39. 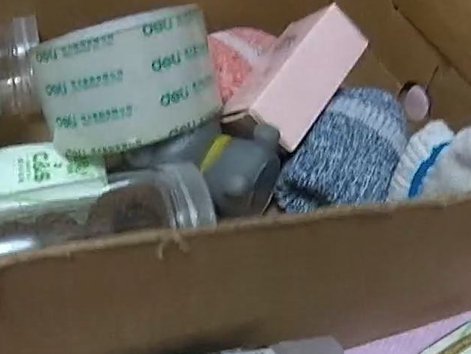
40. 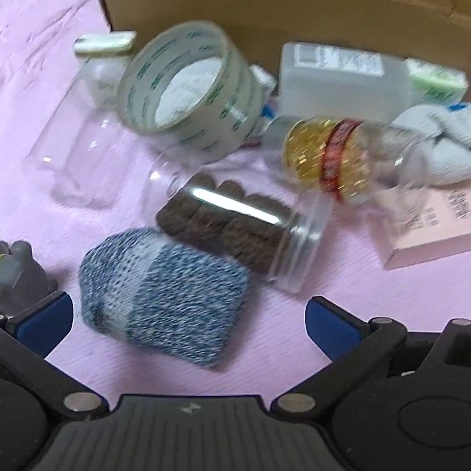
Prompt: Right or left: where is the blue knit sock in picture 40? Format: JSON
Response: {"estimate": "left"}

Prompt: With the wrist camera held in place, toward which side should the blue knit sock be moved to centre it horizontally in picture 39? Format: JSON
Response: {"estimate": "left"}

